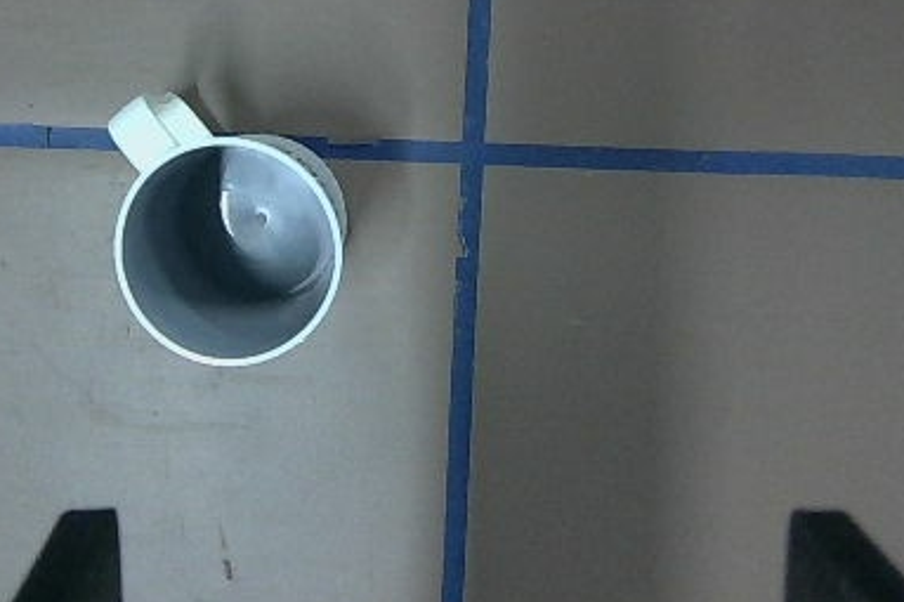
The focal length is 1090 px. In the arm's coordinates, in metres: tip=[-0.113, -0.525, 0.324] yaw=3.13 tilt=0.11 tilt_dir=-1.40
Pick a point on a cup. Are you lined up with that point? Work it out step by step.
Cup: at (230, 234)
Where the gripper would land: (410, 267)
Error right in the picture ≈ -0.080 m
Error up in the picture ≈ 0.016 m
Picture right, in the arm's axes = (cos(yaw), sin(yaw)) = (cos(3.13), sin(3.13)) = (-1.000, 0.012)
Picture up, in the arm's axes = (-sin(yaw), cos(yaw)) = (-0.012, -1.000)
Move = error right × picture right + error up × picture up = -0.080 × (-1.000, 0.012) + 0.016 × (-0.012, -1.000) = (0.080, -0.017) m
New position = tip + move = (-0.113, -0.525) + (0.080, -0.017) = (-0.033, -0.542) m
Distance to move = √(0.080² + (-0.017)²) = 0.082 m
Lined up (within 0.02 m)? 0.082 ≥ 0.02, so no
